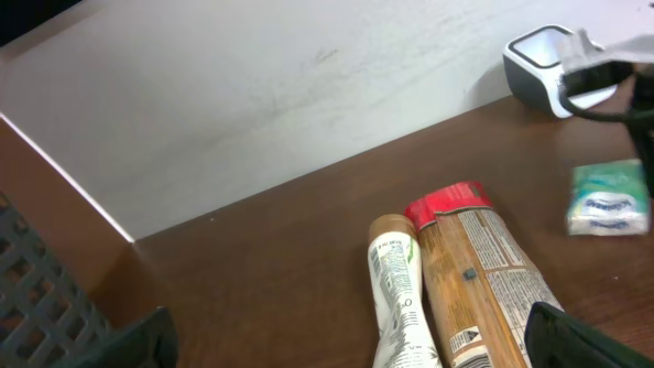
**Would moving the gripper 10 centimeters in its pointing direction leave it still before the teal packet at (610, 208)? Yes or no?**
Yes

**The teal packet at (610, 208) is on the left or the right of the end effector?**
Right

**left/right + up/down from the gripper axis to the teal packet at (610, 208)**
Right: 20.0 centimeters and down: 5.6 centimeters

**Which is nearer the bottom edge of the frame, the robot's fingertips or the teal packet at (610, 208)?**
The robot's fingertips

